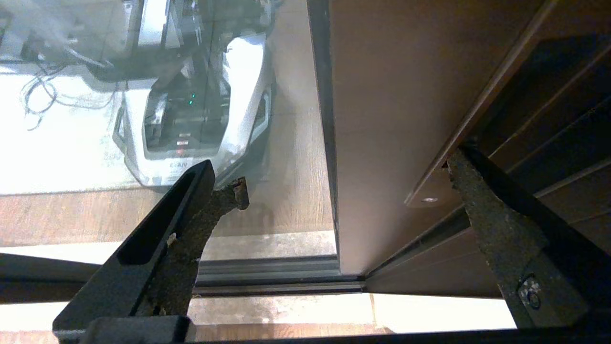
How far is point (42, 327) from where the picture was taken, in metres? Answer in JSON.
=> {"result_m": 1.014}
